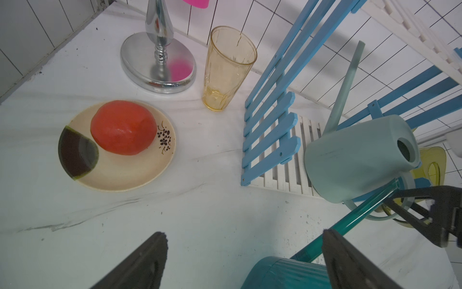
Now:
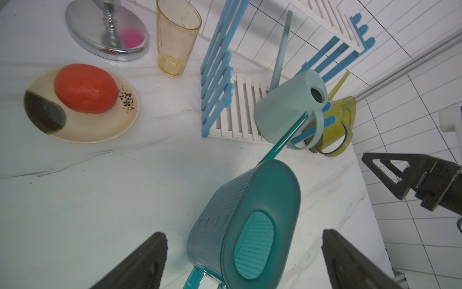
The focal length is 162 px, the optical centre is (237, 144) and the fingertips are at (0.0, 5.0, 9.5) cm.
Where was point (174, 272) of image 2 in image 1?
out of view
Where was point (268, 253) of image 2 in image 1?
out of view
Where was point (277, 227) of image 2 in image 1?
out of view
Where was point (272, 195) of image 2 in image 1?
out of view
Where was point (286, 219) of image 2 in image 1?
out of view
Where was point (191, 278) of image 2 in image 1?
out of view
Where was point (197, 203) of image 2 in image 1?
[228, 282]
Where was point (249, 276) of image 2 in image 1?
out of view
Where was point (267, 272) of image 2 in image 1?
out of view
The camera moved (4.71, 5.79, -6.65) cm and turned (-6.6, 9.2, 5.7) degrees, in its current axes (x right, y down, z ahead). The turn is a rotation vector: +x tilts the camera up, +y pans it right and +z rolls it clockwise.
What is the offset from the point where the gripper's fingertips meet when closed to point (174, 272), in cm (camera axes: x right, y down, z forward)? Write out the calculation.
In image 1: out of view, so can't triangulate
Depth: about 28.1 cm
Right of the camera: about -11.0 cm
Down from the camera: about 20.8 cm
Offset = (right, down, depth) - fingertips = (-11.0, 20.8, 28.1) - (0.0, 5.0, 9.5) = (-11.0, 15.8, 18.6) cm
Between the fingers? no
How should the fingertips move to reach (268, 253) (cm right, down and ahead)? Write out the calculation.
In image 1: out of view, so can't triangulate
Depth: about 21.1 cm
Right of the camera: about 4.0 cm
Down from the camera: about 13.3 cm
Offset = (right, down, depth) - fingertips = (4.0, 13.3, 21.1) - (0.0, 5.0, 9.5) = (4.0, 8.3, 11.6) cm
Between the fingers? no
